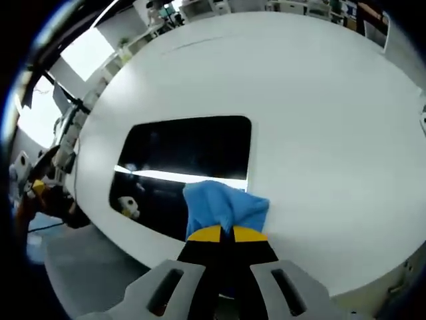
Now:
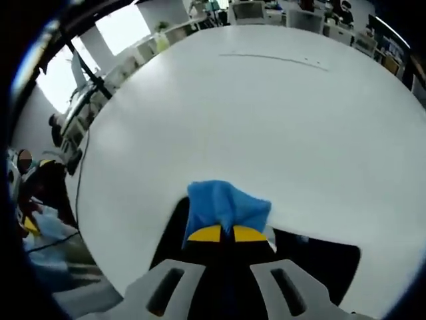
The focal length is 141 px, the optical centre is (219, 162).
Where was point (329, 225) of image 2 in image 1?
[211, 108]
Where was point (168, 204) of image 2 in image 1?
[124, 137]
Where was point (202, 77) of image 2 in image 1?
[147, 72]
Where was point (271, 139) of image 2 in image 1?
[176, 84]
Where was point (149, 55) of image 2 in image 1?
[116, 70]
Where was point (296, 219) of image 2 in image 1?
[185, 112]
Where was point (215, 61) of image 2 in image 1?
[157, 59]
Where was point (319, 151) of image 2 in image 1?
[206, 77]
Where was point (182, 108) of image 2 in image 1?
[134, 92]
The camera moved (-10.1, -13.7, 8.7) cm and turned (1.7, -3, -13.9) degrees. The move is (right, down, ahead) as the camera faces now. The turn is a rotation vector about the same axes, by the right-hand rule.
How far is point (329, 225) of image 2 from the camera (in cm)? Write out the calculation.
In image 1: (211, 108)
Lens distortion: too large to triangulate
Estimated depth ≈ 10.6 cm
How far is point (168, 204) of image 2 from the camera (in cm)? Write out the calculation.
In image 1: (124, 137)
Lens distortion: too large to triangulate
Estimated depth ≈ 15.8 cm
